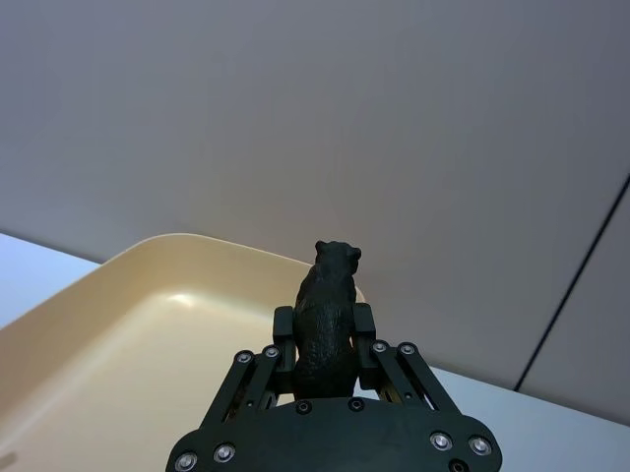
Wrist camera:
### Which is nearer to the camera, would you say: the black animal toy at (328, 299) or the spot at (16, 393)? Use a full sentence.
Between the black animal toy at (328, 299) and the spot at (16, 393), the one more in the foreground is the black animal toy at (328, 299).

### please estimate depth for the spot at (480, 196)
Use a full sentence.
The estimated depth of the spot at (480, 196) from the camera is 12.9 in.

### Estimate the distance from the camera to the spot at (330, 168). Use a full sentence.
In this image, the depth of the spot at (330, 168) is roughly 13.9 in.

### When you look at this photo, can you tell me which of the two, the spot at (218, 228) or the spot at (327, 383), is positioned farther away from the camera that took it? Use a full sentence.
Depth comparison of the spot at (218, 228) and the spot at (327, 383): the farther is the spot at (218, 228).

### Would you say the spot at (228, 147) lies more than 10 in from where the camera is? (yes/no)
yes

